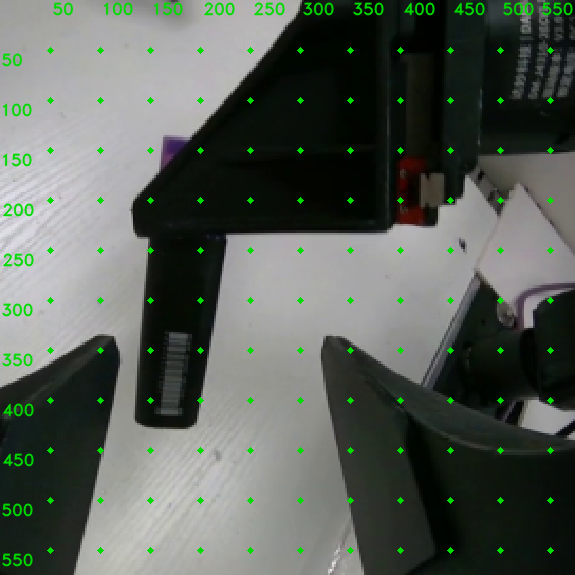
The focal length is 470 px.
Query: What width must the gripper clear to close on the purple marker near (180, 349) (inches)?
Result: 0.9 inches.
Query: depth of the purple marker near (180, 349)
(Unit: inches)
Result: 6.4 inches.
